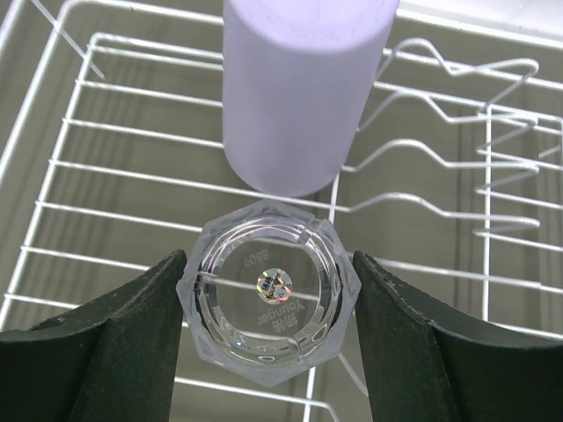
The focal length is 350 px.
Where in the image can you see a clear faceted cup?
(268, 303)

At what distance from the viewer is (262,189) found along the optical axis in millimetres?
226

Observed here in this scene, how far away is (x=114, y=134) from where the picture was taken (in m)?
0.26

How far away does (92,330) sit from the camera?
6.9cm

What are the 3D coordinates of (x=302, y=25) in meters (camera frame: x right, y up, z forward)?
(0.007, 0.060, 0.110)

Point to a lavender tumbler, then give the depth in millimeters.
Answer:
[303,88], 126 millimeters

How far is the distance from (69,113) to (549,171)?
37.2 centimetres

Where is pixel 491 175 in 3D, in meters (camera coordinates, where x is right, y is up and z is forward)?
(0.166, 0.031, 0.270)

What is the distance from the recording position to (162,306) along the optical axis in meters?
0.11

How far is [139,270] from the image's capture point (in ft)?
0.75

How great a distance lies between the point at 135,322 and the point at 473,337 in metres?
0.08

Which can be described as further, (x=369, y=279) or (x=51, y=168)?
(x=51, y=168)

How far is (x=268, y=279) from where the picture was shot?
0.500 feet

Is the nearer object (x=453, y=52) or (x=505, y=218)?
(x=505, y=218)

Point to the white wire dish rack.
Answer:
(133, 185)

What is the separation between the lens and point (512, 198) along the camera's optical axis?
0.873 feet

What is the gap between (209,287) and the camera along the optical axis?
5.19 inches

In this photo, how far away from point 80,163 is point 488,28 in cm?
36.5

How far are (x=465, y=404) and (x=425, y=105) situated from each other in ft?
0.87

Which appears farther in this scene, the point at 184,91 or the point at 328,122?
the point at 184,91
